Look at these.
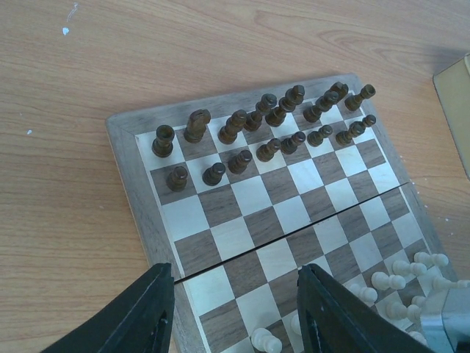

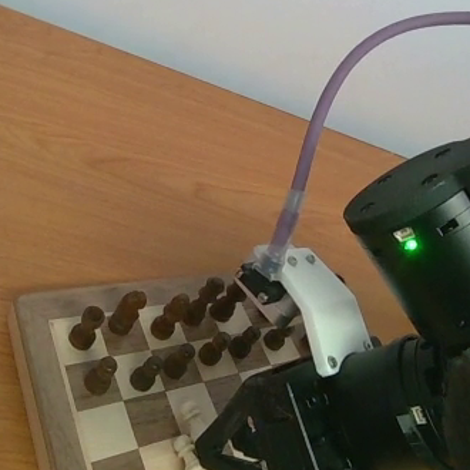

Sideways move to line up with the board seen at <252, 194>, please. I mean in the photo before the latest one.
right: 1.5 cm
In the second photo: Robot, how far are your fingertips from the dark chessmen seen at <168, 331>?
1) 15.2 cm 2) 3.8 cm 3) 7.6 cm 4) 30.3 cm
4
